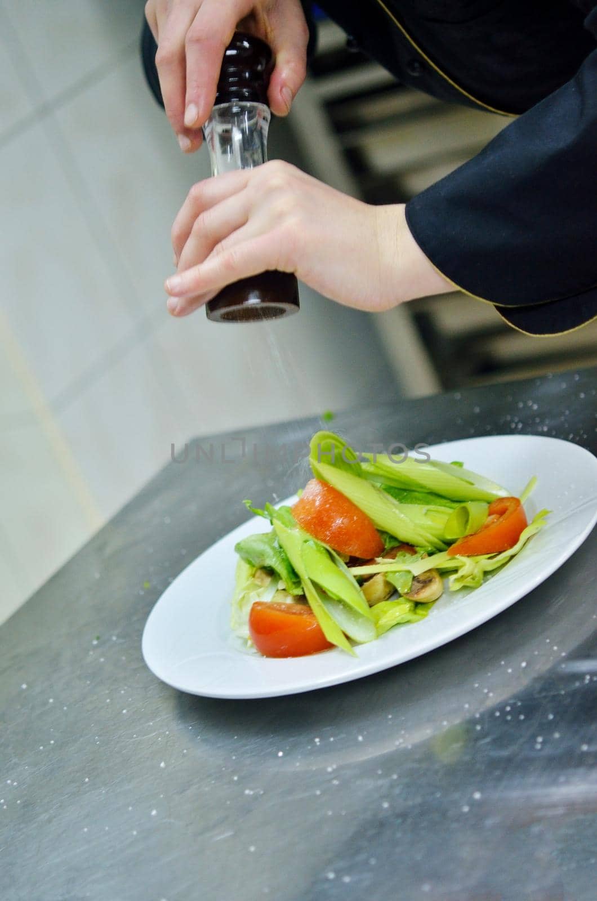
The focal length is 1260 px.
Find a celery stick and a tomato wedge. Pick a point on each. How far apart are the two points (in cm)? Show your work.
Celery stick: at (311, 593), depth ≈ 68.5 cm
Tomato wedge: at (337, 521), depth ≈ 72.0 cm
Offset across the image ≈ 4.0 cm
Depth offset = 72.0 − 68.5 = 3.5 cm
Distance = √(offset across the image² + depth offset²) = √(4.0² + 3.5²) = 5.3 cm
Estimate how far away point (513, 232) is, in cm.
67.1
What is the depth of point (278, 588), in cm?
73.4
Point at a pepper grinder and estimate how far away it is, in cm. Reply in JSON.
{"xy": [235, 153], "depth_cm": 73.4}
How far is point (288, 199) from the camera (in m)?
0.66
